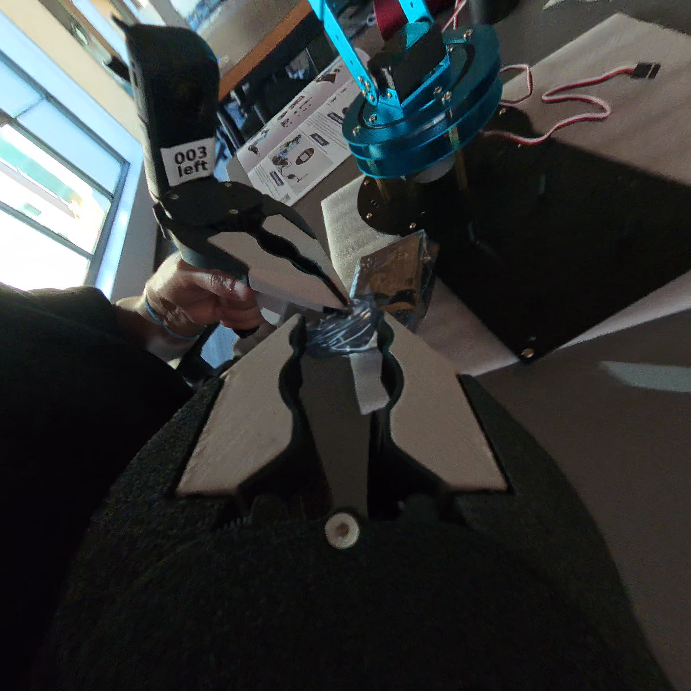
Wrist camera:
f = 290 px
### From the camera, how far is the blue ringed assembly near (423,123)? Measure in centimeters.
19.3

### I want to know how far pixel (194,456) is from the camera. Measure in centimeters.
6.9

### Pixel (468,154) — depth? Measure in centimeters.
25.9

